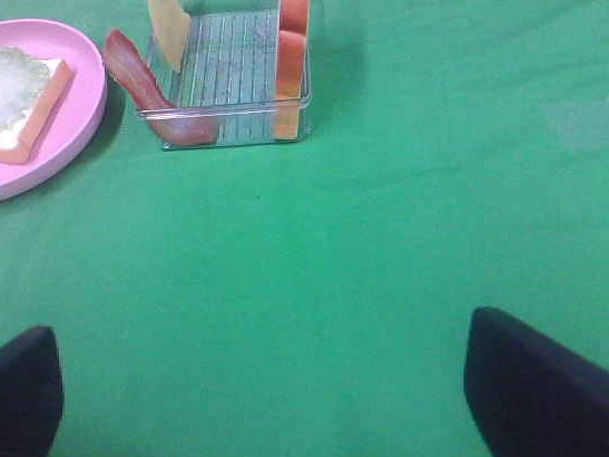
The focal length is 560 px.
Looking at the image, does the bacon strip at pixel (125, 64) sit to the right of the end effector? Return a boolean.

false

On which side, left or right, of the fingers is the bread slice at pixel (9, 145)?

left

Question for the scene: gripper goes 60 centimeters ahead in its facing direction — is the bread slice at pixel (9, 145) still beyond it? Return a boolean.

false

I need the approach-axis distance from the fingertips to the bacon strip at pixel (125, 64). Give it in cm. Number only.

31.1

